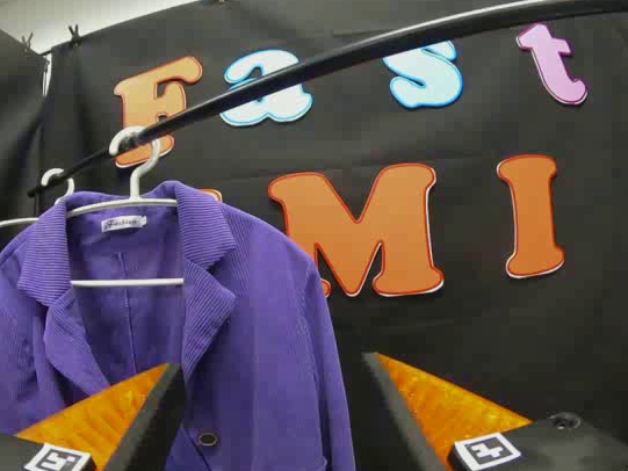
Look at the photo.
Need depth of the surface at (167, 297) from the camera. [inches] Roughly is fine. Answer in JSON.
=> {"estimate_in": 16}
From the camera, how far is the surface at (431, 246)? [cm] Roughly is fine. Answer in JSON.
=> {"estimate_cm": 80}
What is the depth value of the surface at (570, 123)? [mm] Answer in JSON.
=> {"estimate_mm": 757}
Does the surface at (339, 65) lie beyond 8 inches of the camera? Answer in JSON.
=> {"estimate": true}
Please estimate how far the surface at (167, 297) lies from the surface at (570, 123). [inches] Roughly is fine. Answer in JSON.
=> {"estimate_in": 39}
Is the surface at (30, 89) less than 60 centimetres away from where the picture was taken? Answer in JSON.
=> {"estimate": false}
